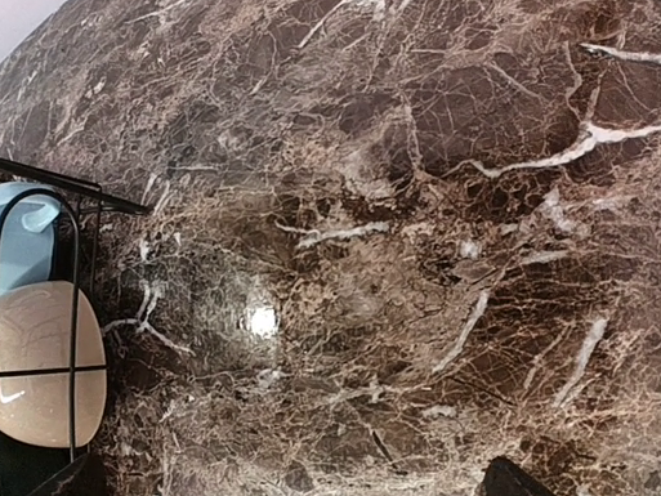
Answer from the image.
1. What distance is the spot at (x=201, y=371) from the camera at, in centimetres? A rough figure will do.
~24 centimetres
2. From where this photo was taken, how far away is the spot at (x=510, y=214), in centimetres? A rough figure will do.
~18 centimetres
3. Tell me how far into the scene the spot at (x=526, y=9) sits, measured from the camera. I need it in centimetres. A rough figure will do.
~19 centimetres
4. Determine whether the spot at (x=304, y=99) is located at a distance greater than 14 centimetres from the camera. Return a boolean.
true
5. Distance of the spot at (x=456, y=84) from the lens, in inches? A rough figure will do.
~8 inches
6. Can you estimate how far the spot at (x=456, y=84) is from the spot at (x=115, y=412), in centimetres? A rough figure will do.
~29 centimetres
